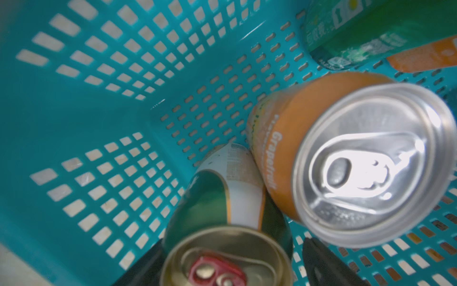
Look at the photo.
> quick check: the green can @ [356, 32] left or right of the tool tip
Right
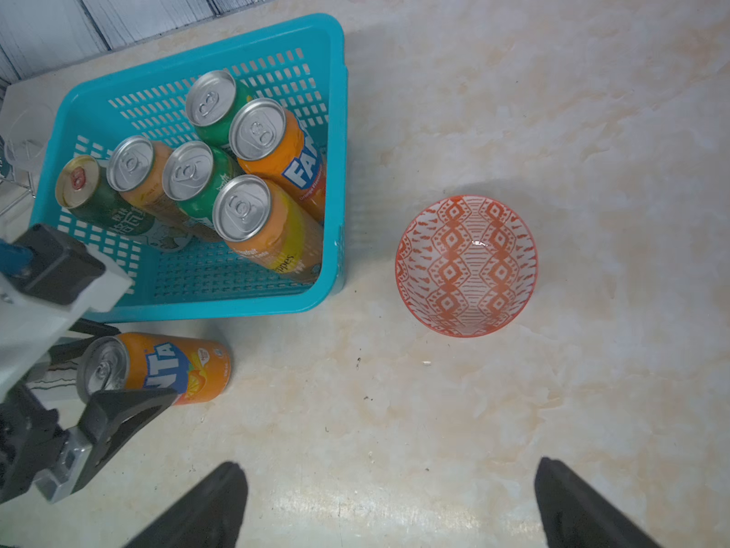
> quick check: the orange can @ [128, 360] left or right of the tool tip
Left
